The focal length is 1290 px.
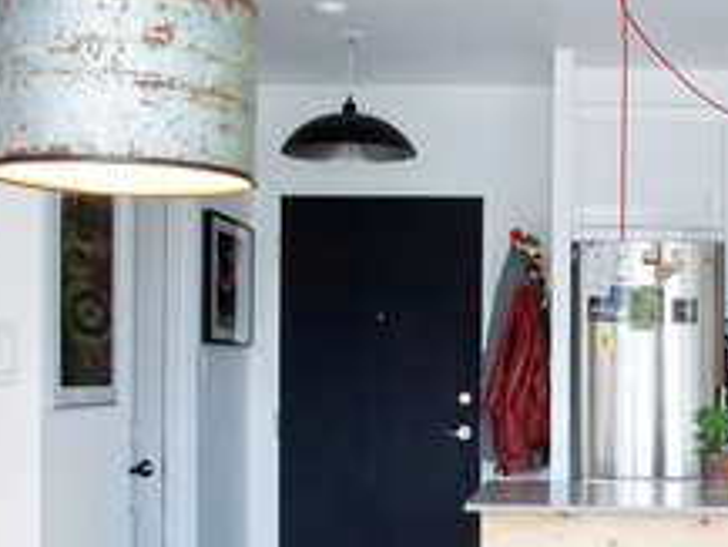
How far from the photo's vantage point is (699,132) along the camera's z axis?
5.64m

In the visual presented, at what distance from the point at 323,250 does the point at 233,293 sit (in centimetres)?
52

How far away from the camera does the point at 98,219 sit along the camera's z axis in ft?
15.8

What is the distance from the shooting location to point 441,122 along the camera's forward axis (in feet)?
20.8

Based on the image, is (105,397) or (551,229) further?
(551,229)

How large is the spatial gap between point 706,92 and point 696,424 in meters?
1.58

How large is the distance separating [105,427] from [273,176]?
1975 millimetres

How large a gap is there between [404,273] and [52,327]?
229 centimetres

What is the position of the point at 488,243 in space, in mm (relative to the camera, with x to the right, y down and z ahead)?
(600, -145, 6232)

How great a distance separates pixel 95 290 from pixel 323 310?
1715 millimetres

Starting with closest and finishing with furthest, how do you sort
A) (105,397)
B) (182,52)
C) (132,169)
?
(182,52), (132,169), (105,397)

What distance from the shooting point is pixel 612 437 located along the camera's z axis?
5131 millimetres

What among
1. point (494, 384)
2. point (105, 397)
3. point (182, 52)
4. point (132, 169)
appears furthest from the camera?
point (494, 384)

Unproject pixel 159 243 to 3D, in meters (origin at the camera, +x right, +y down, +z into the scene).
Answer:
(-0.83, -0.11, 5.70)

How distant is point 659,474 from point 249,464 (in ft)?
7.03

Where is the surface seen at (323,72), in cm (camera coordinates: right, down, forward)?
(-16, -90, 614)

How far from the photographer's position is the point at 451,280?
20.5ft

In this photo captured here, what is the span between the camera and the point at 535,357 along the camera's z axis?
18.6ft

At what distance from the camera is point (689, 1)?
15.5 feet

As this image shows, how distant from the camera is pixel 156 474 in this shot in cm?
563

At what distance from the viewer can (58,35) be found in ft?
3.95

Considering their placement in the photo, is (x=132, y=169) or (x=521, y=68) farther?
(x=521, y=68)

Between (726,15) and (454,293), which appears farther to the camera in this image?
(454,293)
